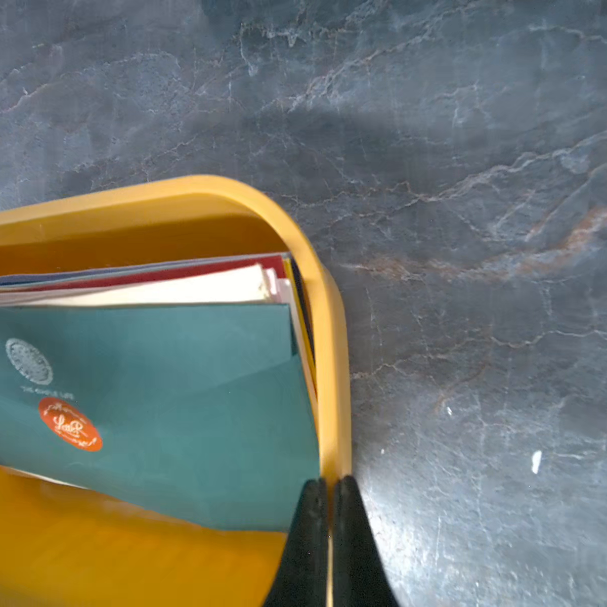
Figure out the distance from the fingertips to the green envelope located at (184,380). (in cm) A rough figure will do.
7
